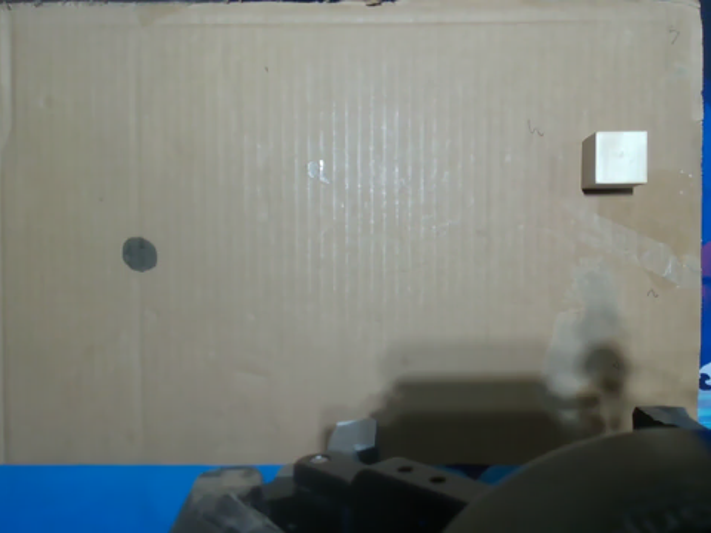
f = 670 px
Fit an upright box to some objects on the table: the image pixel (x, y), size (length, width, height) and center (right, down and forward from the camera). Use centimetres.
- wooden cube: [611, 160]; [3.0, 3.0, 3.4]; [15.2, -6.1, 39.6] cm

